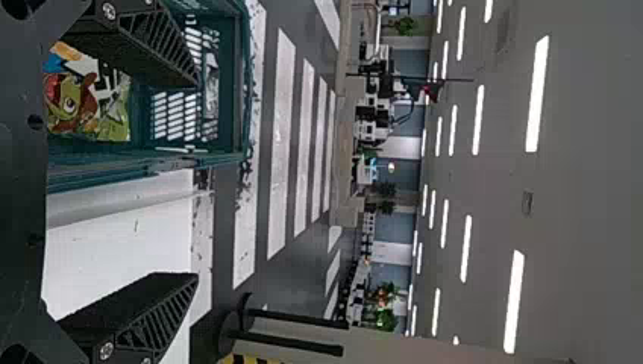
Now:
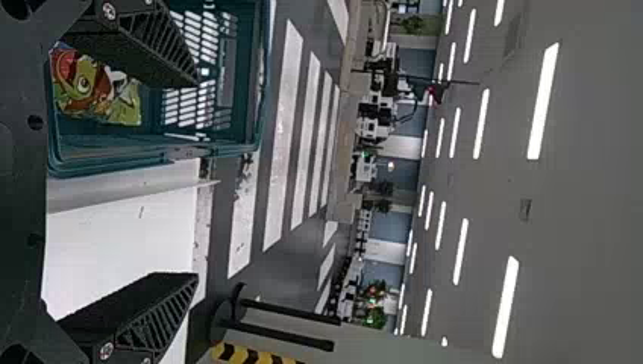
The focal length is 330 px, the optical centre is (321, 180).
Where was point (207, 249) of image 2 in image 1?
[210, 261]
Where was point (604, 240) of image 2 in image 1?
[607, 228]
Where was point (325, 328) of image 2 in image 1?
[333, 333]
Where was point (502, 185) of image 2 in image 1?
[503, 180]
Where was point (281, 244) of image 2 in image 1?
[285, 252]
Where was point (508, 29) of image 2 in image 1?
[498, 25]
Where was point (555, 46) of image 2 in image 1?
[545, 39]
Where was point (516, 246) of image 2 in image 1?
[520, 240]
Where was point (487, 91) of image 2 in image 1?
[482, 87]
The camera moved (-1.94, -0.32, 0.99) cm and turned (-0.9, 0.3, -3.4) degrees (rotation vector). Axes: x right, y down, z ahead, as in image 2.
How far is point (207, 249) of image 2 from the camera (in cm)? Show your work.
In image 1: (210, 261)
Lens distortion: small
Without the rotation = (210, 261) rotated by (0.9, -0.3, 3.4) degrees = (204, 249)
Disparity in x = 204 − 207 = -3 px, too small to triangulate
Depth by eye ≈ 216.4 cm
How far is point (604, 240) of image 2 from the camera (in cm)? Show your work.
In image 1: (607, 228)
Lens distortion: small
Without the rotation = (607, 228) rotated by (0.9, -0.3, 3.4) degrees = (600, 239)
Disparity in x = 600 − 604 = -4 px, too small to triangulate
Depth by eye ≈ 236.7 cm
